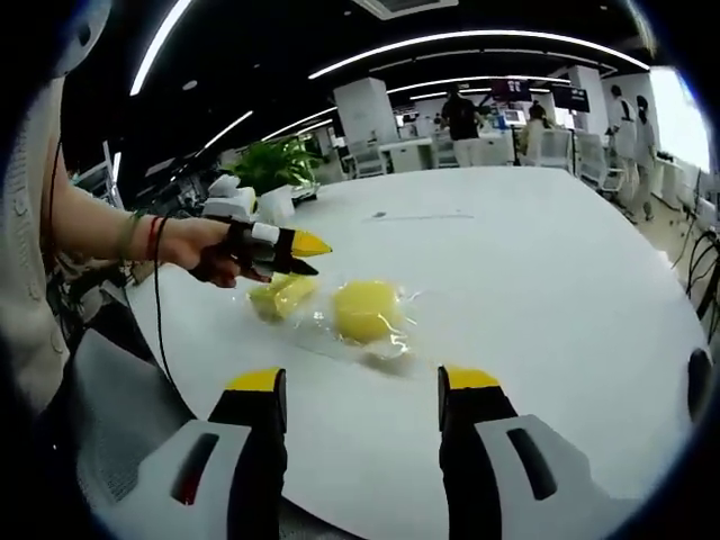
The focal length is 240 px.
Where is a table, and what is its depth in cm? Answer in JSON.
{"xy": [541, 294], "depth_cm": 24.5}
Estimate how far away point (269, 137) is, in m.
5.197
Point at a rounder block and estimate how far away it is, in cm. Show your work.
Pixel: (365, 311)
Endpoints: (333, 314), (399, 309)
Size in pixels = √((399 − 333)² + (314 − 309)²) = 66 px
Real size ≈ 7.8 cm
Depth = focal length × real size / size in pixels = 240 × 7.8 / 66 = 28.4 cm
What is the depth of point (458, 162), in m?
2.576
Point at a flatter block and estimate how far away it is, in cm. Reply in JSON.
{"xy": [281, 298], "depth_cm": 35.1}
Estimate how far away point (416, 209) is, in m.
0.606
